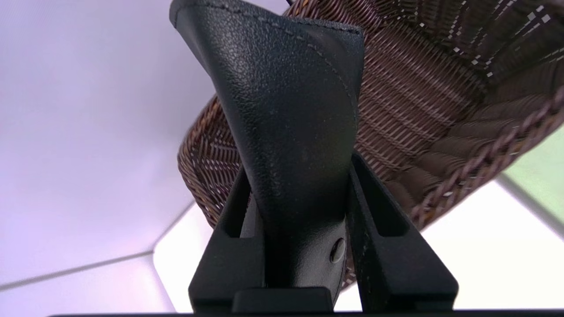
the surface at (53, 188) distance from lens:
0.254m
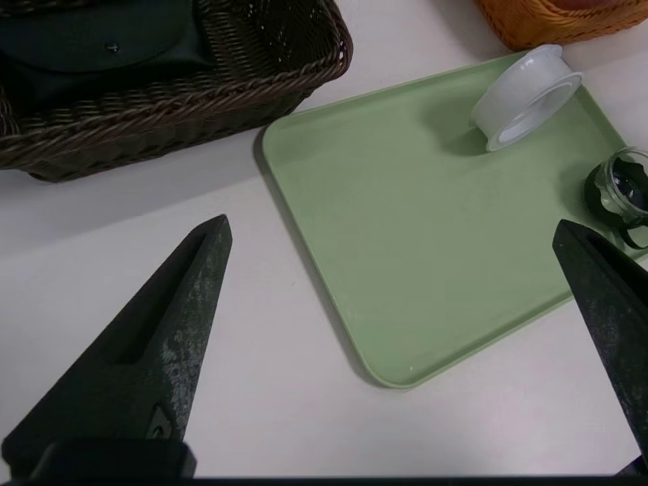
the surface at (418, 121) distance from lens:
0.448m
